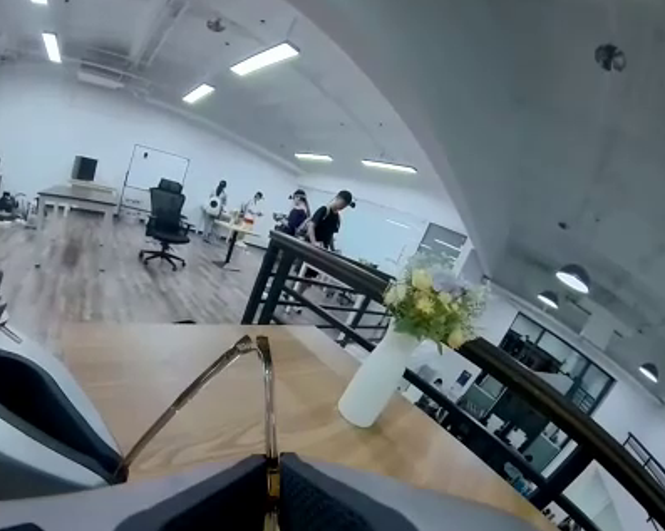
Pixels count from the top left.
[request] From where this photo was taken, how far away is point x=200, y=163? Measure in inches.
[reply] Looks like 202.4in.
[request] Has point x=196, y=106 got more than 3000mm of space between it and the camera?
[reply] yes
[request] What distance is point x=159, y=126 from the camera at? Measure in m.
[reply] 4.490m or so.
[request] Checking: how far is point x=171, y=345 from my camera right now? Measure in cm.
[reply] Close to 44.3cm.
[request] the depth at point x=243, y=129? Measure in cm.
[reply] I'd estimate 557.9cm.
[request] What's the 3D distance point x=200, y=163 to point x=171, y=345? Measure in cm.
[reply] Somewhere around 588.7cm.
